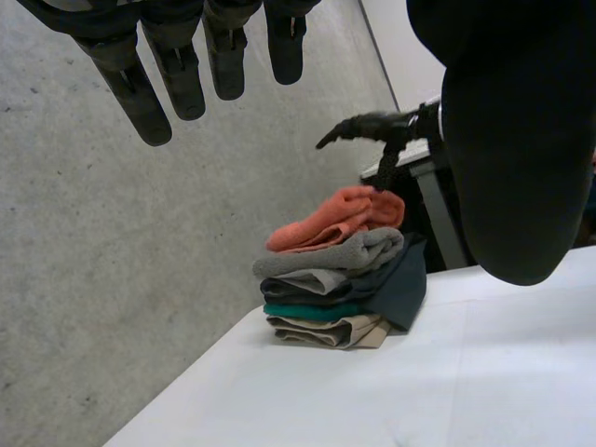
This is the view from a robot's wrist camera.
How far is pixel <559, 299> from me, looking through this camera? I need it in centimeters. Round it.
roughly 47cm
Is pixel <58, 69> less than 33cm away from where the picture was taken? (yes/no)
no
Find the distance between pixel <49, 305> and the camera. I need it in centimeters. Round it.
roughly 58cm
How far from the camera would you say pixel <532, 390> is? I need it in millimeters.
roughly 356mm
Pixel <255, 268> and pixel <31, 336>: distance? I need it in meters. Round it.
roughly 0.35m
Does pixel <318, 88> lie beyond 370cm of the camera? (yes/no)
no
